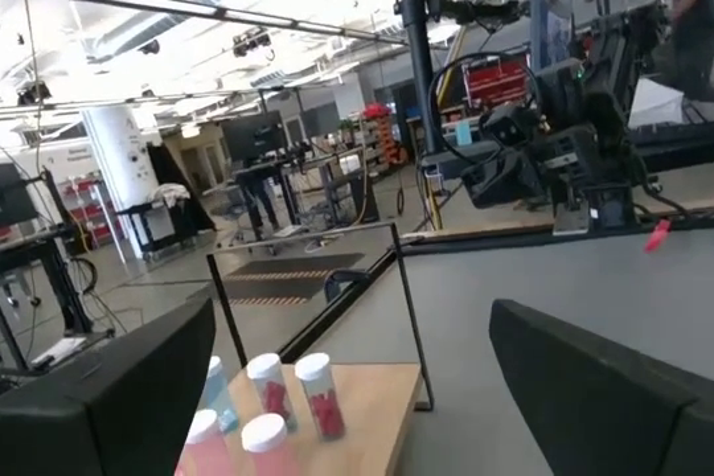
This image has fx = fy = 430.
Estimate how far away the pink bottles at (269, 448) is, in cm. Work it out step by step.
Physical span ≈ 2.3 cm
Opposite edges: (249, 454), (287, 443)
Span in pixels = sqrt((287 - 249)^2 + (454 - 443)^2) = 40 px
Distance from the camera = focal length * physical span / span in pixels = 430 * 2.3 / 40 = 24.7 cm
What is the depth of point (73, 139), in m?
4.032
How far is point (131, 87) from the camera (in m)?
4.241
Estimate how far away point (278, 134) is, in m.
3.674
